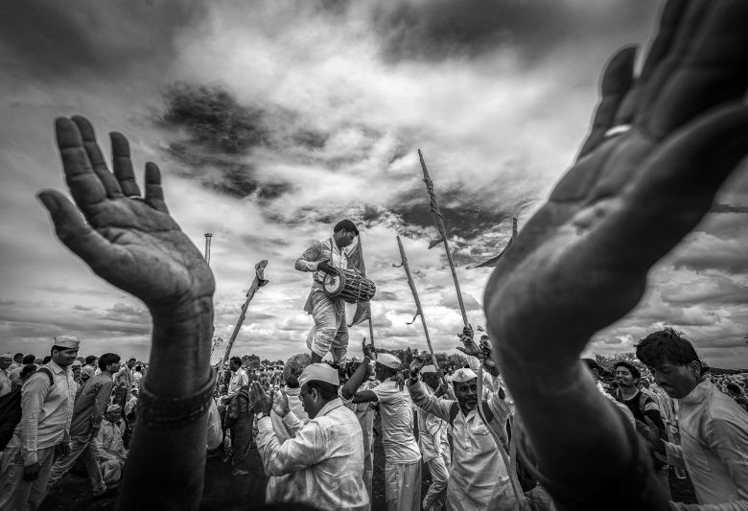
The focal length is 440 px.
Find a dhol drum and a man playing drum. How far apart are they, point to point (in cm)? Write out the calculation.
Dhol drum: at (349, 286), depth ≈ 459.3 cm
Man playing drum: at (320, 300), depth ≈ 473.9 cm
Difference in the image plane ≈ 35.7 cm
Depth difference = 473.9 − 459.3 = 14.6 cm
Total distance = √(difference in the image plane² + depth difference²) = √(35.7² + 14.6²) = 38.6 cm
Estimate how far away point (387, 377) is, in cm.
505.0
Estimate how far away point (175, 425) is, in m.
1.66
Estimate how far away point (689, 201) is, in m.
1.13
